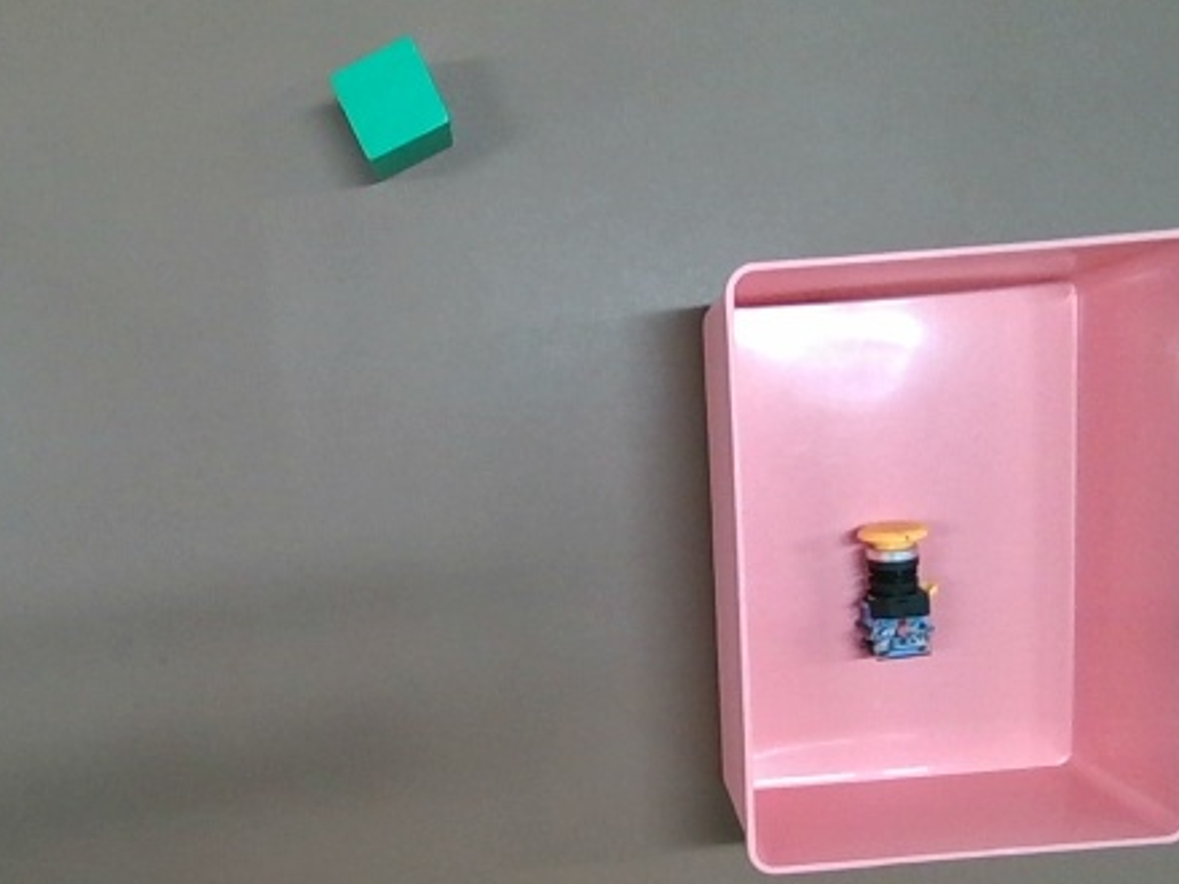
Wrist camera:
Using clock directions with 12 straight ahead, is the pink bin seen at (1003, 395) nearer 9 o'clock or 3 o'clock for someone behind the camera facing the same way?
=> 3 o'clock
If the picture stays fixed, which way must the frame move to put the green cube seen at (397, 113) in the centre, left or right?
=> left
Should the camera pan left to bring the green cube seen at (397, 113) to the centre of the shot?
=> yes
